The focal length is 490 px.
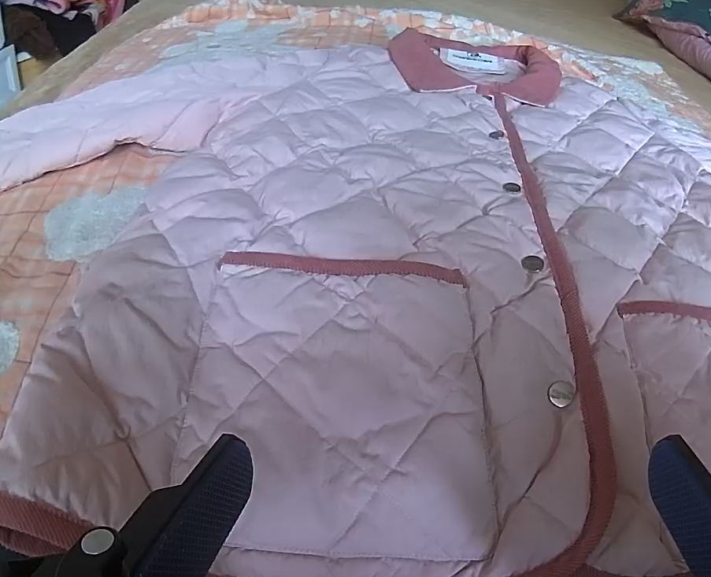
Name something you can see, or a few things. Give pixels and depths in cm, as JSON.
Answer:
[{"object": "jacket", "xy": [416, 296], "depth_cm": 26.9}]

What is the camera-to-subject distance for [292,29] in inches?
28.70

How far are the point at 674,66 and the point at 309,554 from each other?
3.993 feet

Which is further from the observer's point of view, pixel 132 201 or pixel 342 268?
pixel 132 201

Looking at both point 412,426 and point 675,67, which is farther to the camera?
point 675,67

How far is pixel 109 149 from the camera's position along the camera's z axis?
1.344 feet

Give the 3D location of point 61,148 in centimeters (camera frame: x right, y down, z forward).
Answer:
(-29.2, -13.5, 39.7)

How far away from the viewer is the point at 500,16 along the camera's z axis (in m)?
0.926

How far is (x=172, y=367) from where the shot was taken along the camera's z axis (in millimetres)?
235

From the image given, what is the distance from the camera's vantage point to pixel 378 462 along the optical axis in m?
0.208

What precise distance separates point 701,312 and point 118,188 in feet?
1.571

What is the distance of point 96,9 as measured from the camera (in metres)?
1.574

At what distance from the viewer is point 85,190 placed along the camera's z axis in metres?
0.395

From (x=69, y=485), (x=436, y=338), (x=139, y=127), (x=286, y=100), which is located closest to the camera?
(x=69, y=485)

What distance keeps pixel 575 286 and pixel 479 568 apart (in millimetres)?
187

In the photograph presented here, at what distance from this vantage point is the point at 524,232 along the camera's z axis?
0.327m

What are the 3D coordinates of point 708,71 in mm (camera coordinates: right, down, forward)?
(805, -541, 842)

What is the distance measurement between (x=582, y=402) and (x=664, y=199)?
27.4 centimetres
